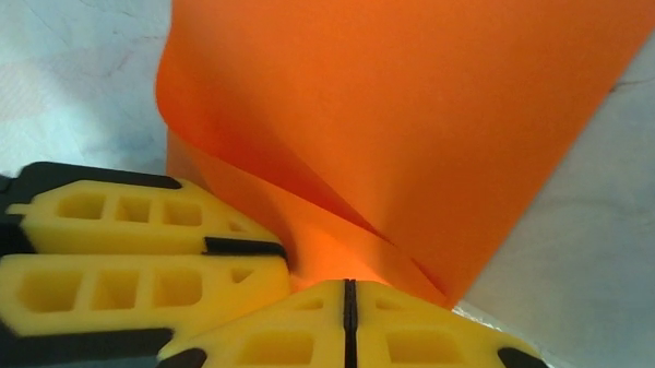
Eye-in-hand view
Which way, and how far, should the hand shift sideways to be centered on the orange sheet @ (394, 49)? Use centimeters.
0.8 cm to the right.

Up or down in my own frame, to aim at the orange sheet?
Up.

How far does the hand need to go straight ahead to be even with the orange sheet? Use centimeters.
1.0 cm.

